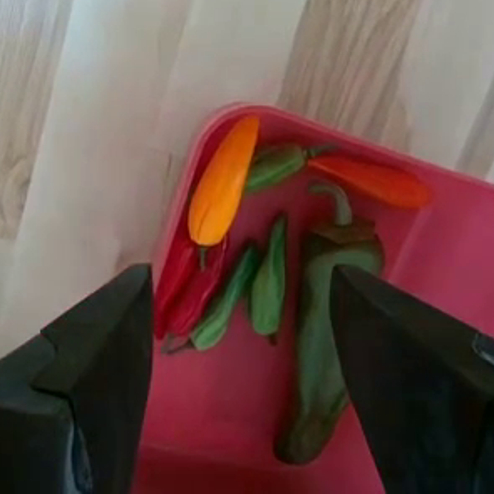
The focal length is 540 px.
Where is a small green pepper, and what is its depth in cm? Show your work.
Location: (208, 334)
Endpoints: (199, 348), (259, 252)
Size in the image = √((259 − 199)² + (348 − 252)²) = 113 px
Actual size ≈ 5.0 cm
Distance from the camera = focal length × actual size ÷ size in the image = 540 × 5.0 ÷ 113 = 23.9 cm
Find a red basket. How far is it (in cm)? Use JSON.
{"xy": [468, 245], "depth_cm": 21.2}
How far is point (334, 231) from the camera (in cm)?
21.6
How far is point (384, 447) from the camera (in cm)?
8.4
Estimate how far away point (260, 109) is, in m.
0.217
